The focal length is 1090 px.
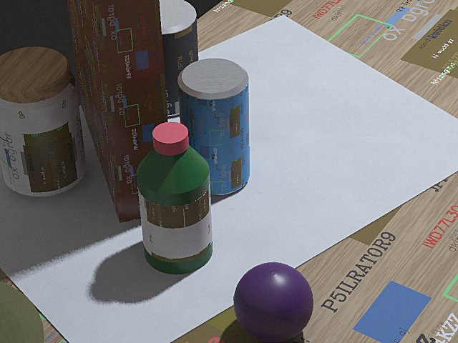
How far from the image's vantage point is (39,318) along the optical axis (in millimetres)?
922

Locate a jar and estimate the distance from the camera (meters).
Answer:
[39,123], 1.007 meters

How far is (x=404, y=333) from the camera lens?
922mm

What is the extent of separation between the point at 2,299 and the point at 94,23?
25.1cm

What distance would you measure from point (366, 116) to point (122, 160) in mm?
300

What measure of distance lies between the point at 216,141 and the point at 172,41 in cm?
14.4

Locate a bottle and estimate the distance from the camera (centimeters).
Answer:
(174,203), 92.7 centimeters

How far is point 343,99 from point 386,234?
21.7 cm

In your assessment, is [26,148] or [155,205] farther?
[26,148]

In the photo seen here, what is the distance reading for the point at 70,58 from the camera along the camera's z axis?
2.957 m

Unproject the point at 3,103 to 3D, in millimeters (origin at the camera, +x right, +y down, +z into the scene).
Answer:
(-207, -62, 1001)

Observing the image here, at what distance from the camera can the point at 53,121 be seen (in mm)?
1012

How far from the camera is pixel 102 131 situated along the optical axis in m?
1.021

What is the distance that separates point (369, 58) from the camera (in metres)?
1.249

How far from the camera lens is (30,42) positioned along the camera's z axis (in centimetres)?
302.7

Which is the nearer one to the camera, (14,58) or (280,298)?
(280,298)

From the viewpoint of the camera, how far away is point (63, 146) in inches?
40.78

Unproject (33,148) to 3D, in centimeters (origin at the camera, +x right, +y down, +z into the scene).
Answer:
(-18.3, -2.2, 102.3)

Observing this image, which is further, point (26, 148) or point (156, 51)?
point (26, 148)
